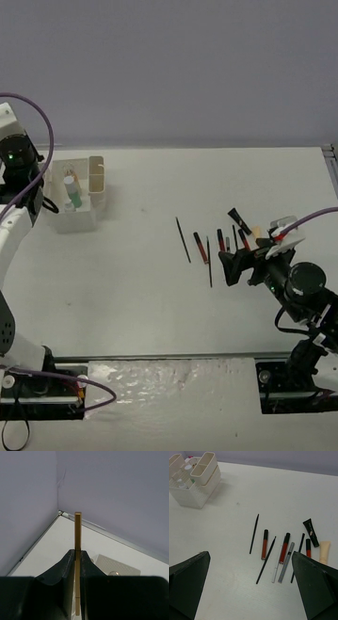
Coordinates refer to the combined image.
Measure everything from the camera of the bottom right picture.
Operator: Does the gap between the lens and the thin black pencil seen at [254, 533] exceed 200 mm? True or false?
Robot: true
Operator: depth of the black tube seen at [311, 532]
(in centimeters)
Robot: Its depth is about 42.4 cm.
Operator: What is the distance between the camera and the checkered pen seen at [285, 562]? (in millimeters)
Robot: Depth: 394 mm.
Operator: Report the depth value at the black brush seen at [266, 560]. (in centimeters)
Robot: I'd estimate 41.0 cm.
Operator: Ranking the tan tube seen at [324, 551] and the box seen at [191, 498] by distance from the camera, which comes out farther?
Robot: The box is further.
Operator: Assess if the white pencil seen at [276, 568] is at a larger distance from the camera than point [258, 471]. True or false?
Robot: false
